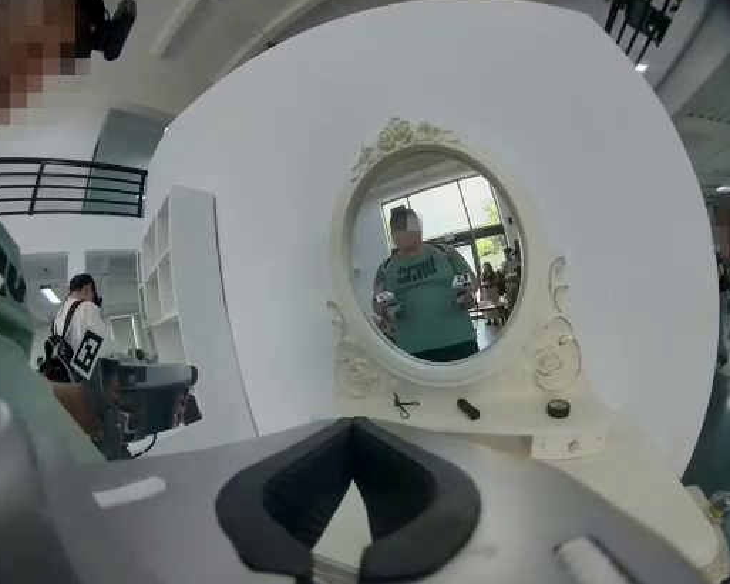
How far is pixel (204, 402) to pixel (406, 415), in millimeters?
817 millimeters

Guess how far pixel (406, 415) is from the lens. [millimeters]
505 millimeters

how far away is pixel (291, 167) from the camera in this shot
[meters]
0.703 meters

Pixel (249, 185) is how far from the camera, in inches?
32.2 inches

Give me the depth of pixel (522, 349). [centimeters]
40.7 centimeters

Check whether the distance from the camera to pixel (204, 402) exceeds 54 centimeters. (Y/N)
Y

